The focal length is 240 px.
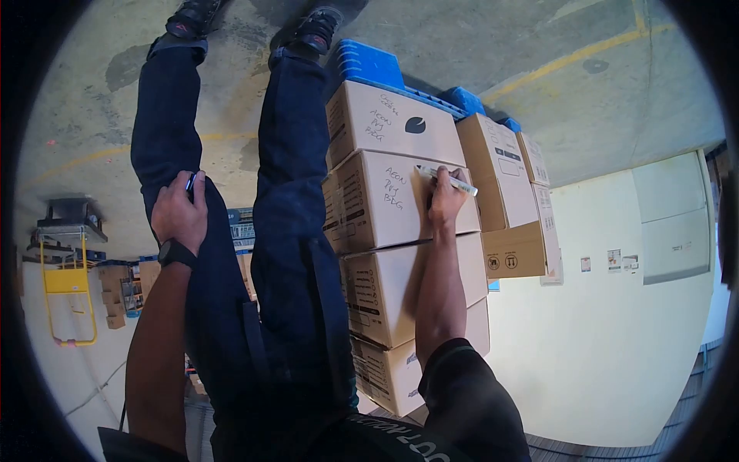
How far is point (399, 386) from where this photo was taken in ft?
1.291

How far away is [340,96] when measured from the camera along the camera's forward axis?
46.2cm

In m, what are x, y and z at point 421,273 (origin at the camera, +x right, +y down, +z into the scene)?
(0.085, 0.081, 0.433)

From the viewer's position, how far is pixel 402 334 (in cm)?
40.8

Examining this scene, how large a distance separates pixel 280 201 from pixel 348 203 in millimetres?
147

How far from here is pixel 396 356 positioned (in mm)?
401

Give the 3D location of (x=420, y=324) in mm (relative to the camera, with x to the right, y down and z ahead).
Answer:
(74, 160, 373)

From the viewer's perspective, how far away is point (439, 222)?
0.449 meters

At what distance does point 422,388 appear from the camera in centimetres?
28.0

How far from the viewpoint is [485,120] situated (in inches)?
26.01

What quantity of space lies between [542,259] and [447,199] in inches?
27.49

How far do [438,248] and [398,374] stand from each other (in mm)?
258

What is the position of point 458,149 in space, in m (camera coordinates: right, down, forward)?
(0.235, -0.231, 0.627)

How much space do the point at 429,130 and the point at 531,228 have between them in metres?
0.606

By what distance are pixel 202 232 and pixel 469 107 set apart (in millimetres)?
853

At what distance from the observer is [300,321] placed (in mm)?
367

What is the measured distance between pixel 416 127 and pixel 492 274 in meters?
0.787

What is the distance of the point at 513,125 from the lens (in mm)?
996
